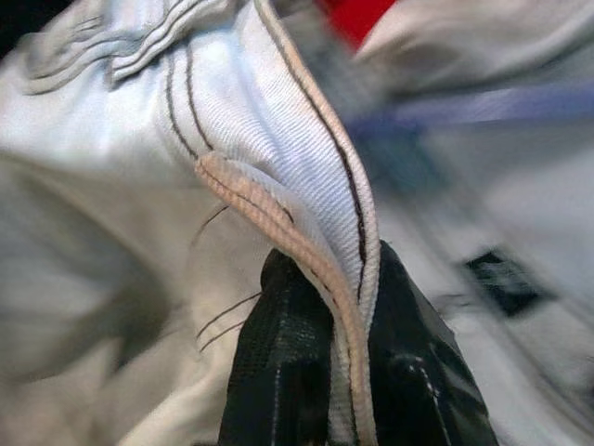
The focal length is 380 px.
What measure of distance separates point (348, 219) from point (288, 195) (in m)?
0.01

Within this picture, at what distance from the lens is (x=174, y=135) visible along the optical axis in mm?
96

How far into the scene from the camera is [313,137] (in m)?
0.07

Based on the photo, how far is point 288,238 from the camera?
0.06 metres

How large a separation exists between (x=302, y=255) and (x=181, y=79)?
0.07 m

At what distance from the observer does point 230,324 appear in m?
0.12

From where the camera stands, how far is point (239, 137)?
0.08 meters

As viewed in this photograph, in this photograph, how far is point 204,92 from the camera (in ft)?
0.31

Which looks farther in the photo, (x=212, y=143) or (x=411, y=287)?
(x=212, y=143)

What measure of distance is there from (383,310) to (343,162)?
0.090 feet

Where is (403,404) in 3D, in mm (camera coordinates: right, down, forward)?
(16, 27, 56)

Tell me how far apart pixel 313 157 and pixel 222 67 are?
42 millimetres

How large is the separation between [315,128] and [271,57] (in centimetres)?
2.7

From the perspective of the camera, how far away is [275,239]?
63 millimetres

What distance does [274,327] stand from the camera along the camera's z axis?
0.06 meters

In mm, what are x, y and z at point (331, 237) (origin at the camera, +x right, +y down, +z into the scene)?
(6, 3, 68)

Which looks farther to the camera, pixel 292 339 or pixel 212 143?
pixel 212 143

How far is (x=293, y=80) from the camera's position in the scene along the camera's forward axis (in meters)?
0.08

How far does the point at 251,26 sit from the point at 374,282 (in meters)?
0.08

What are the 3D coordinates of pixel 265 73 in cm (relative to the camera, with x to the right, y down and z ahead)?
(-0.8, -3.5, 8.7)

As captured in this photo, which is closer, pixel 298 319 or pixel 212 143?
pixel 298 319
